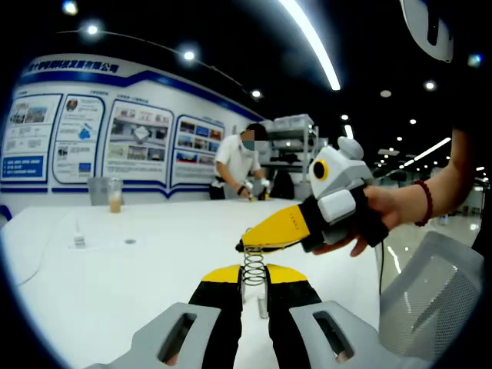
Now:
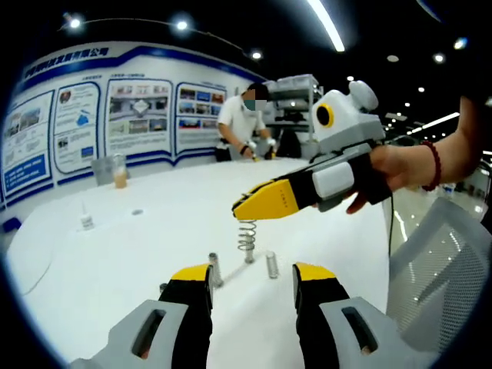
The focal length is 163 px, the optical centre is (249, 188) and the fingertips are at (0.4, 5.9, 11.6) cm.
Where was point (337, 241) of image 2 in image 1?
[329, 281]
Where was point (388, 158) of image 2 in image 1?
[381, 199]
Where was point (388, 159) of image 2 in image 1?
[381, 199]
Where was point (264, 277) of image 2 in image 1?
[255, 317]
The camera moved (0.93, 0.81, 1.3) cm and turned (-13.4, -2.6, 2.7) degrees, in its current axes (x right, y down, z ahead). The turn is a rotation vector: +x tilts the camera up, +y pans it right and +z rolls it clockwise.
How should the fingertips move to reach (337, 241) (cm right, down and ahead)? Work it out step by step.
In image 1: (329, 281)
Lens distortion: too large to triangulate
Depth by eye ≈ 29.5 cm
Right of the camera ≈ 18.4 cm
Down from the camera ≈ 11.2 cm
Offset = (right, down, depth) - fingertips = (18.4, 11.2, 29.5) - (0.4, 5.9, 11.6) = (18.0, 5.3, 17.9) cm
Between the fingers? no
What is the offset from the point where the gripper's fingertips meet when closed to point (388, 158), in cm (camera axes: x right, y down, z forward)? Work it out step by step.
In image 1: (381, 199)
Lens distortion: too large to triangulate
Depth by eye ≈ 12.4 cm
Right of the camera ≈ 14.7 cm
Down from the camera ≈ -3.1 cm
Offset = (right, down, depth) - fingertips = (14.7, -3.1, 12.4) - (0.4, 5.9, 11.6) = (14.3, -9.0, 0.8) cm
Between the fingers? no
